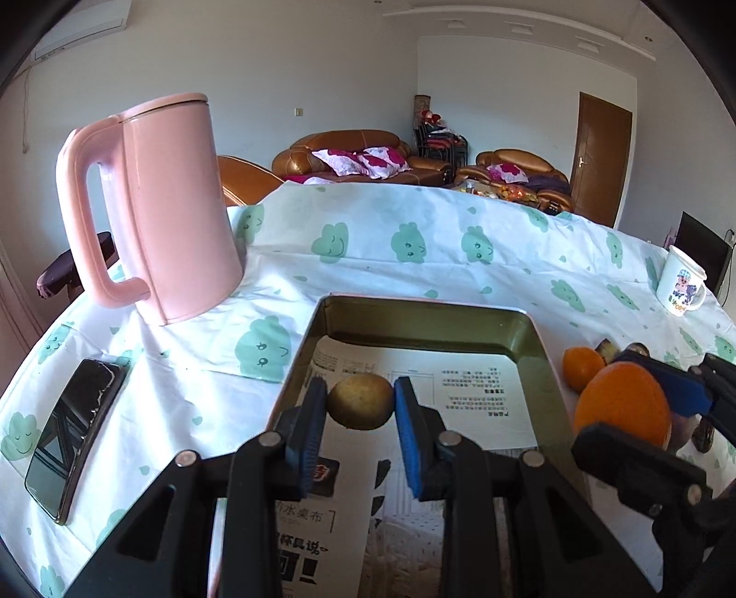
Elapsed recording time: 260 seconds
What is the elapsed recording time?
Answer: 260 seconds
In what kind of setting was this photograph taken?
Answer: It was taken indoors, in a room furnished with brown leather sofas.
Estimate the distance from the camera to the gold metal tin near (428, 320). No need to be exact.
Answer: 20 centimetres
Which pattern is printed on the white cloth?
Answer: Green smiling cloud-like shapes
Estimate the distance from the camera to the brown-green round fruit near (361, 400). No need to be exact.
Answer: 11 centimetres
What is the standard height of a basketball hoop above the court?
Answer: 10 feet (about 3.05 metres)
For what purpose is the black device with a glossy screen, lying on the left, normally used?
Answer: It is normally used for making calls, sending messages and running applications.
